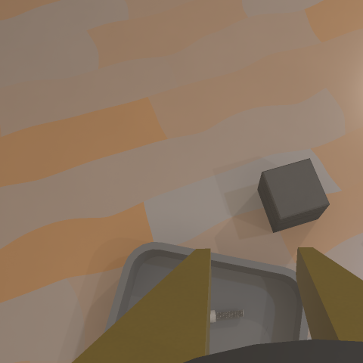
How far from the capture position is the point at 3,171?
1.304ft

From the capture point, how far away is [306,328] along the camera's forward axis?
0.293 meters

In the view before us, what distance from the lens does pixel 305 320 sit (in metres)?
0.295

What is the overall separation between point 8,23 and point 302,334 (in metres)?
0.435

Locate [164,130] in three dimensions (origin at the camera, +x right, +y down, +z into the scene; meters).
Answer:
(-0.016, -0.050, 0.401)

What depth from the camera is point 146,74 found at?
0.428m

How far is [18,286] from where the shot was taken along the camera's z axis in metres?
0.355

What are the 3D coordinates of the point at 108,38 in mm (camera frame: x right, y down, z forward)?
(-78, -154, 449)

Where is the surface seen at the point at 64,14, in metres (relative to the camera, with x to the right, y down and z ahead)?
(-0.128, -0.186, 0.467)

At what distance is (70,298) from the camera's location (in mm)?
347

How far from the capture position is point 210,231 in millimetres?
358

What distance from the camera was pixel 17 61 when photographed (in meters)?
0.446

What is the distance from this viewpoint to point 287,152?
0.381 metres
